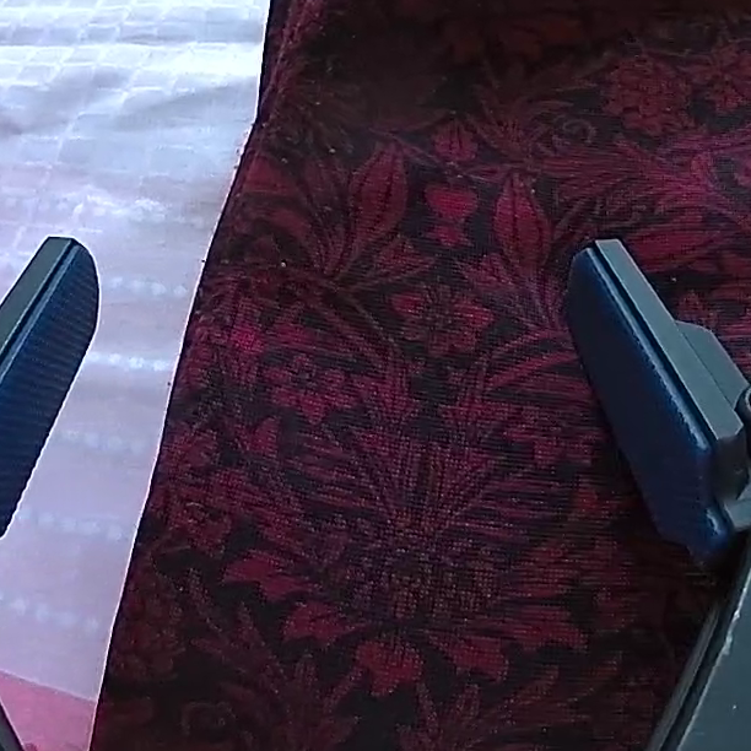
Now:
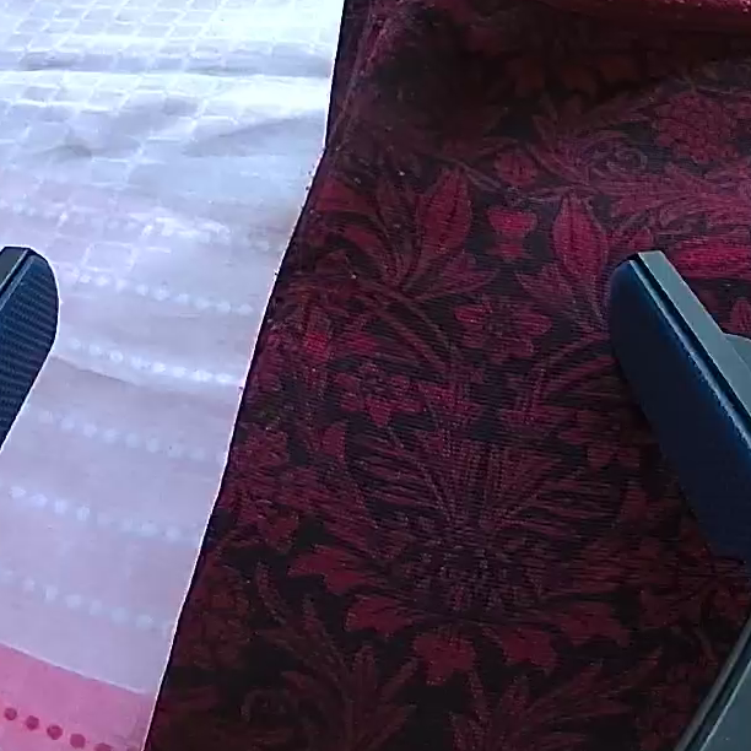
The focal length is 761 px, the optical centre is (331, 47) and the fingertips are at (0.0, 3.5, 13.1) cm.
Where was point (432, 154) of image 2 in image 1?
[364, 128]
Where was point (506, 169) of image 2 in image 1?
[444, 143]
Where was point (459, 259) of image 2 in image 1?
[395, 243]
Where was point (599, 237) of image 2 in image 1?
[541, 223]
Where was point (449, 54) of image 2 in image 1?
[380, 21]
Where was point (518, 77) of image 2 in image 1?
[456, 44]
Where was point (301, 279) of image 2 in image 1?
[228, 267]
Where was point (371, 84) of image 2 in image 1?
[298, 55]
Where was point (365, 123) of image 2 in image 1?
[291, 98]
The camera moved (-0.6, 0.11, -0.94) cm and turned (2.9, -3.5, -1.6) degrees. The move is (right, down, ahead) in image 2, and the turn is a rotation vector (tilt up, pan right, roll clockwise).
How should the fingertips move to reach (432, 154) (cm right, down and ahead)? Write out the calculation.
Match in image 1: (364, 128)
Lens distortion: small
Corrected for the turn = (364, 128) rotated by (-2.9, 3.5, 1.6) degrees = (408, 169)
Disparity in x = 408 - 432 = -24 px
Pixels from centre = 408 - 331 = 77 px
Depth = (focal length × move right - pixels from centre × move ahead) / disparity = (761 × (-0.6) - 77 × (-0.94)) / (-24) = (-456.6 - (-72.38)) / (-24) = -384.22 / (-24) = 16.0 cm
Right of the camera = (x - centre x) × depth / focal length = (432 - 331) × 16.0 / 761 = 2.1 cm
Down from the camera = (y - centre y) × depth / focal length = (154 - 47) × 16.0 / 761 = 2.2 cm
Offset = (right, down, depth) - fingertips = (2.1, 2.2, 16.0) - (0.0, 3.5, 13.1) = (2.1, -1.3, 2.9) cm
Between the fingers? no
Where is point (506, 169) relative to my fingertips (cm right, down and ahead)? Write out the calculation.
Match in image 1: (444, 143)
Lens distortion: too large to triangulate
Depth ≈ 15.2 cm
Right of the camera = (x - centre x) × depth / focal length = (506 - 331) × 15.2 / 761 = 3.5 cm
Down from the camera = (y - centre y) × depth / focal length = (169 - 47) × 15.2 / 761 = 2.4 cm
Offset = (right, down, depth) - fingertips = (3.5, 2.4, 15.2) - (0.0, 3.5, 13.1) = (3.5, -1.1, 2.1) cm
Between the fingers? no
